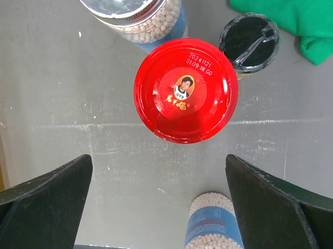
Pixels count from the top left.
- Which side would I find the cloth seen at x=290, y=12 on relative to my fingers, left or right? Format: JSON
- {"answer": "right"}
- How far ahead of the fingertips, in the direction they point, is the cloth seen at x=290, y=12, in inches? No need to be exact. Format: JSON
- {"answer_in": 6}
